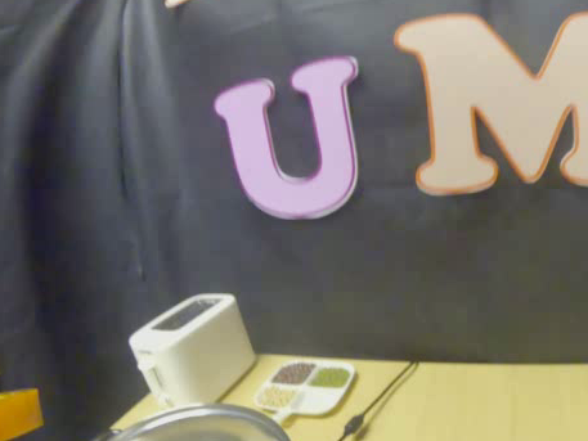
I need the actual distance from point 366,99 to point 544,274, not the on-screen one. Approx. 0.418m.
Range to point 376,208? Approx. 0.655m.
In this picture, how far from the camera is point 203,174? Approx. 0.736m.
